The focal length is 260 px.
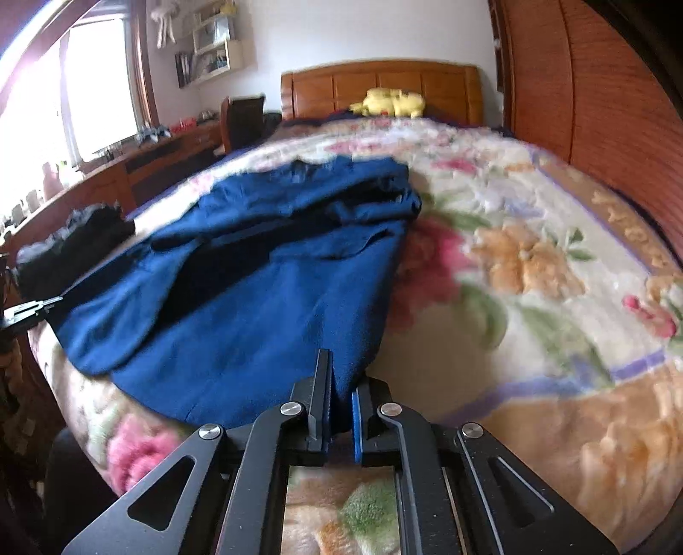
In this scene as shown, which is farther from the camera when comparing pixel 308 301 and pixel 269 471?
pixel 308 301

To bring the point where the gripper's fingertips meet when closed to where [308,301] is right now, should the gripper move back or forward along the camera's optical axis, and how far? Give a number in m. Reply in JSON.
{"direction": "forward", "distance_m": 0.056}

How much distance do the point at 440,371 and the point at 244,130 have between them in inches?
54.33

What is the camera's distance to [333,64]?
127.1cm

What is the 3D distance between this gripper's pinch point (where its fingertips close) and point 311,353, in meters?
0.028

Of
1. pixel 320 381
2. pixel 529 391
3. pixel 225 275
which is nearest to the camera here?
pixel 320 381

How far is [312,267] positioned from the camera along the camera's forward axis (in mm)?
216

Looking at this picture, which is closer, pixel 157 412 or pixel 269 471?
pixel 269 471

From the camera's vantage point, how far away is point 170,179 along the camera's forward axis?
1.151 m

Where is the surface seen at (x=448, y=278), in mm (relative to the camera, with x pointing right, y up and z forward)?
(101, 11, 234)

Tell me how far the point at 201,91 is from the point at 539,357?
240.4 centimetres

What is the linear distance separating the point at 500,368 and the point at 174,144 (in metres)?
1.682

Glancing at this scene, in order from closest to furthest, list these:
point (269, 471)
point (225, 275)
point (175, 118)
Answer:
point (269, 471) < point (225, 275) < point (175, 118)

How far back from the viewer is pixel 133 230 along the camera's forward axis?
16.76 inches

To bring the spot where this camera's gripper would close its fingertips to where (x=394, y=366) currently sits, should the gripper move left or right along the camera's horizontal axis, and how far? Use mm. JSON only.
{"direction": "right", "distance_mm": 35}

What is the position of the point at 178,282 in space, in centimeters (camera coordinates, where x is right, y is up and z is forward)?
(-14.6, 0.8, 20.8)

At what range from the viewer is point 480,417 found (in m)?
0.132

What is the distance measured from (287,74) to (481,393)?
2.023 meters

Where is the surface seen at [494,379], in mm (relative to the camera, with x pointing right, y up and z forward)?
(104, -60, 150)

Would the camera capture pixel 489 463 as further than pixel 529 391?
No

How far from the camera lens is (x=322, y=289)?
0.190m

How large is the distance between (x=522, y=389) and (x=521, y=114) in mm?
1461

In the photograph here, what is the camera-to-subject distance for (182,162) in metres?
1.207

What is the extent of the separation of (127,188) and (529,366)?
1.448 meters

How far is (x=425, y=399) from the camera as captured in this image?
148 mm

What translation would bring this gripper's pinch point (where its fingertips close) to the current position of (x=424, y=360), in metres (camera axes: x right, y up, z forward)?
(0.057, -0.011, 0.040)

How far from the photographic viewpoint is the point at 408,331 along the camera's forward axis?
0.627 feet
